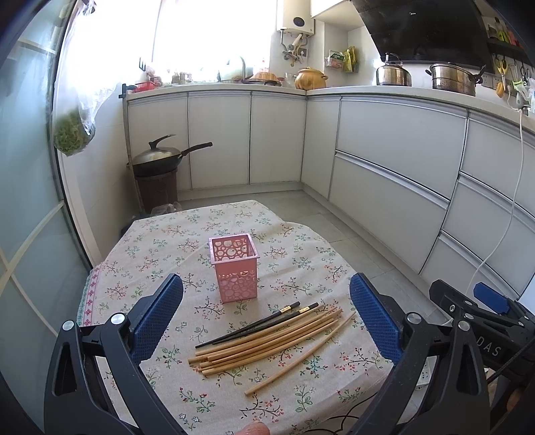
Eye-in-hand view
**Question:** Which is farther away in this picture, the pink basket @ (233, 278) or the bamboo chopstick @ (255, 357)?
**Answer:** The pink basket.

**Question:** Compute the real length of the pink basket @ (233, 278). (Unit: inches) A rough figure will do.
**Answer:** Approx. 5in.

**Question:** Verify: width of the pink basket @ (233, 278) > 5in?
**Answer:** Nope.

